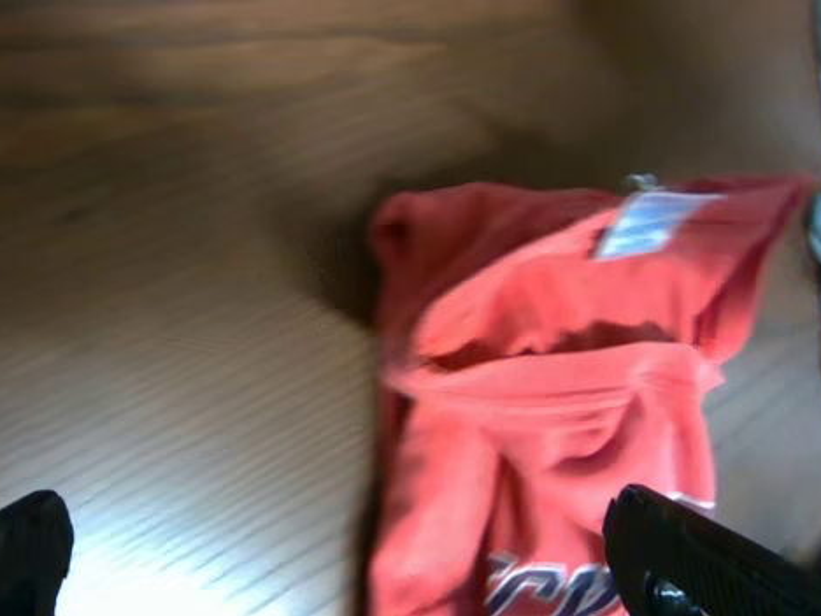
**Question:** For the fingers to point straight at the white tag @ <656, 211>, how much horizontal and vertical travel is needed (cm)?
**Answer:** 10.7 right / 2.0 up

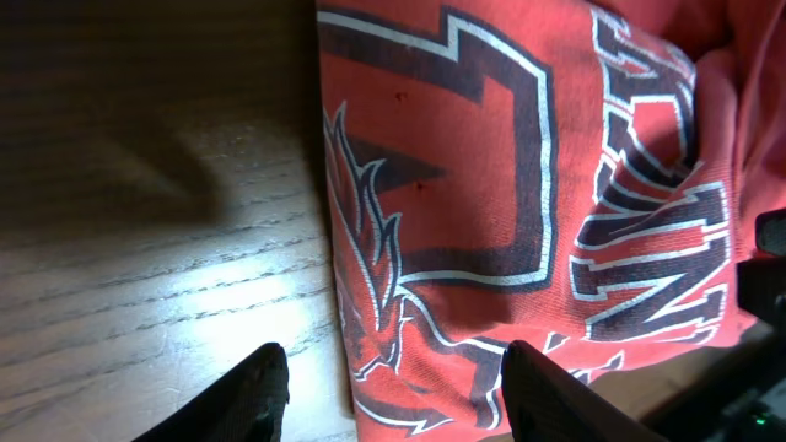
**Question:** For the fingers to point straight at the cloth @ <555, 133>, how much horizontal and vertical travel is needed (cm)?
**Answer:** 4.1 right / 4.8 up

